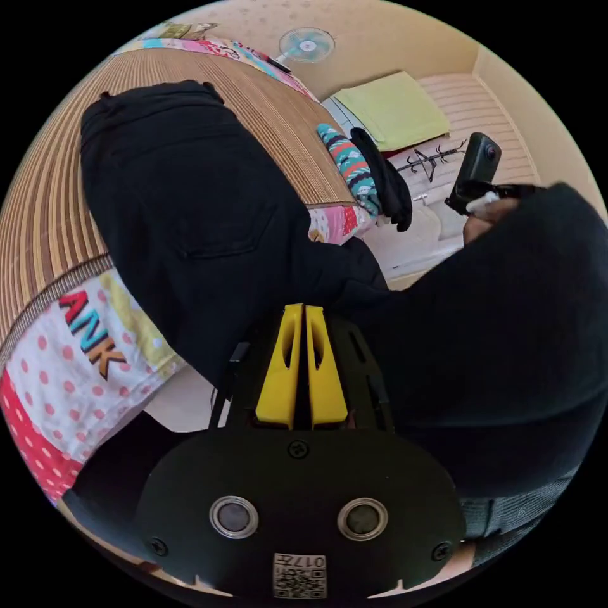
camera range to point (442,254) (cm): 209.8
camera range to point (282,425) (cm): 5.9
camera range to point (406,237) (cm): 218.8
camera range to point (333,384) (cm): 7.2
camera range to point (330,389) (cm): 7.0
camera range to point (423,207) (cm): 181.7
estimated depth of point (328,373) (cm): 7.7
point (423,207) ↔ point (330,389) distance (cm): 269.1
